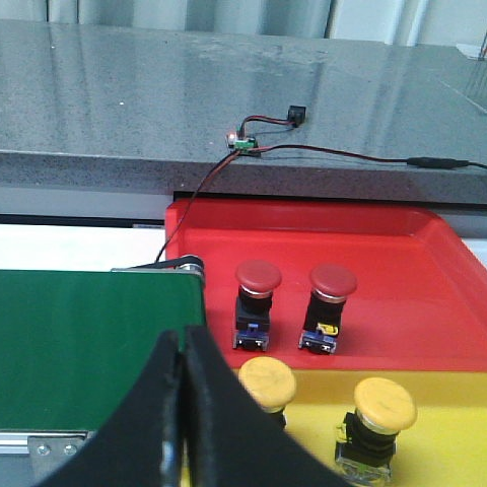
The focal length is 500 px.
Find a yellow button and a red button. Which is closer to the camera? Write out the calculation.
Yellow button: pixel (383, 401), depth ≈ 31.7 cm
Red button: pixel (259, 276), depth ≈ 41.0 cm
Depths: 31.7 < 41.0
Answer: yellow button
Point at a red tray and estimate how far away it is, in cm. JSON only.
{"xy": [426, 309], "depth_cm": 50.6}
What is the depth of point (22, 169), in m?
0.545
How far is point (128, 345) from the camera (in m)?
0.353
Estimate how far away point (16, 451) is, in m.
0.302
